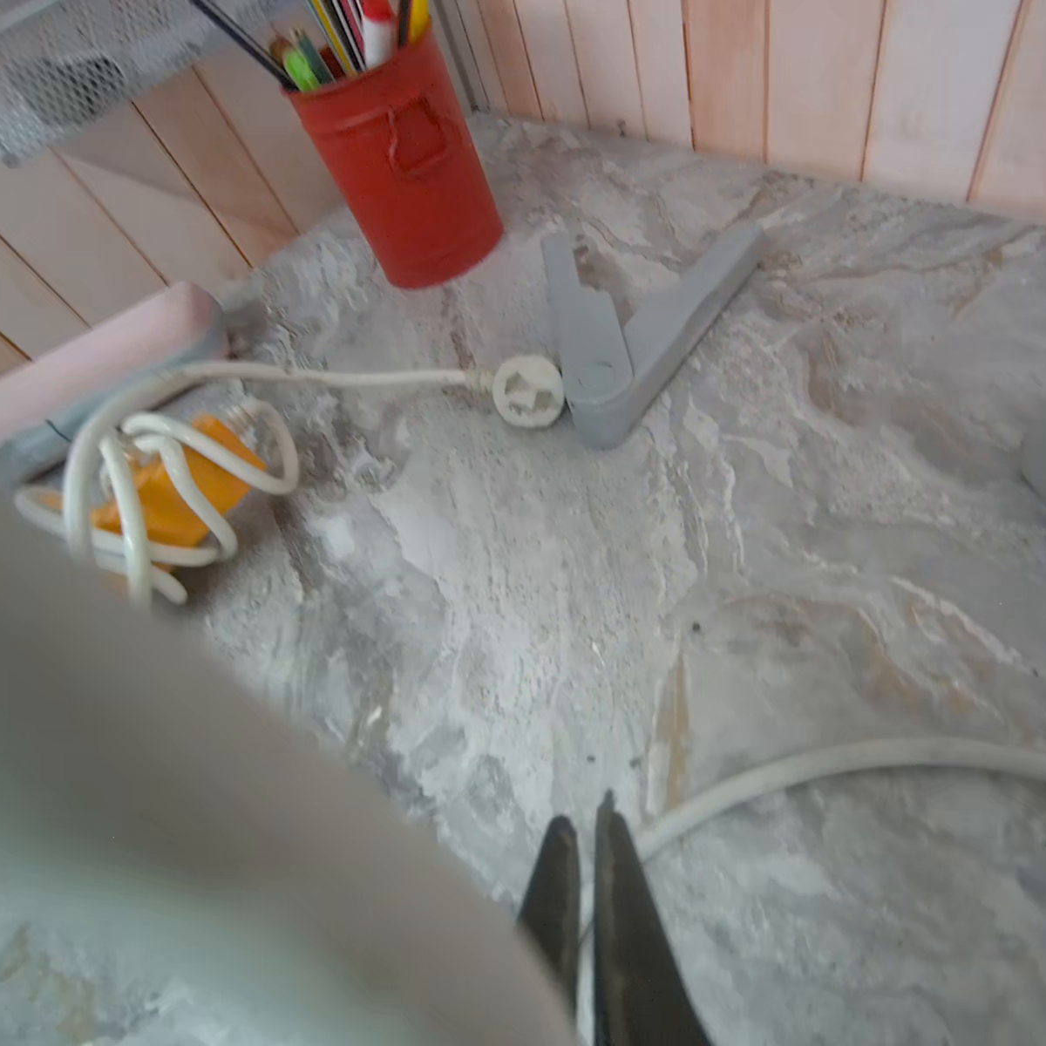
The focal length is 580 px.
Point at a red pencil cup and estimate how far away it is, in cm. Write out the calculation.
Position in the image: (383, 121)
Opposite edges: (344, 197), (471, 140)
Span in pixels = √((471 - 344)² + (197 - 140)²) = 139 px
Physical span ≈ 8.4 cm
Depth = focal length × physical span / span in pixels = 580 × 8.4 / 139 = 35.1 cm
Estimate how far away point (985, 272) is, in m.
0.266
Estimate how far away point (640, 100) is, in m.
0.449
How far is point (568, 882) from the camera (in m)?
0.077
